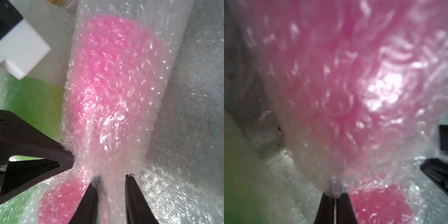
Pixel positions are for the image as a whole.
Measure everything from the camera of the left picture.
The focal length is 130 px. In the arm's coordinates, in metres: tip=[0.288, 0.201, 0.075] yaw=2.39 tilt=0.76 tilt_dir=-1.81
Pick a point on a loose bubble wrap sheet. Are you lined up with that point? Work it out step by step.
Loose bubble wrap sheet: at (219, 116)
Spot straight below the gripper: (134, 164)
Gap right in the image ≈ 0.089 m
Gap up in the image ≈ 0.052 m
Image right, in the arm's axes = (cos(yaw), sin(yaw)) = (cos(2.39), sin(2.39)) = (-0.731, 0.683)
Image up, in the arm's axes = (-sin(yaw), cos(yaw)) = (-0.683, -0.731)
Move = gap right · image right + gap up · image up = 0.089 · (-0.731, 0.683) + 0.052 · (-0.683, -0.731) = (-0.101, 0.023) m
New position = tip + move = (0.288, 0.201) + (-0.101, 0.023) = (0.187, 0.224) m
Length of the move = √((-0.101)² + 0.023²) = 0.104 m
Lined up (within 0.02 m)? 0.104 ≥ 0.02, so no
